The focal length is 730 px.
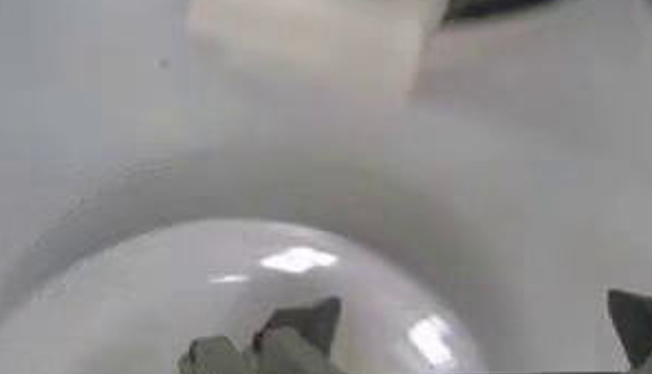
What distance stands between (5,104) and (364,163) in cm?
20.5

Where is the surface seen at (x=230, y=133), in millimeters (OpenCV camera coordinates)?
(-54, -32, 445)

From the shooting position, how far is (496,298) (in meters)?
0.438

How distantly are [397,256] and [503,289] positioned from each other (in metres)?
0.069

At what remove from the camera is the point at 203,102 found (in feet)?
1.466

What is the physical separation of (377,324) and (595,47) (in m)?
0.226

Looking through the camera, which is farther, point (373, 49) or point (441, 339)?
point (441, 339)

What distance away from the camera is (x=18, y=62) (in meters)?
0.448

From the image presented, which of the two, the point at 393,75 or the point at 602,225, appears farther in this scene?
the point at 602,225

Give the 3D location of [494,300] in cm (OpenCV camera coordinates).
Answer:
(10.4, 7.0, 43.8)

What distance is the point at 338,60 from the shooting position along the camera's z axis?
0.253 metres

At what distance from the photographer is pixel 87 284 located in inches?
16.33

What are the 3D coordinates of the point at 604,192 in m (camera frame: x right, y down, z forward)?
(0.178, 0.004, 0.444)

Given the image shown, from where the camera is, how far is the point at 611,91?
45.0 centimetres

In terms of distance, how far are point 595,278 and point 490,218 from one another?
0.078 meters

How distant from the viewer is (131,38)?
0.449 m

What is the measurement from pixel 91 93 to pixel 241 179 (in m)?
0.098

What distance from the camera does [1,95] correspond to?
1.465ft

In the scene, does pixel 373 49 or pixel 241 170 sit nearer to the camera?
pixel 373 49

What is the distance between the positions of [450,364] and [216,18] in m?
0.253

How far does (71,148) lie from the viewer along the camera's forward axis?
0.444 metres
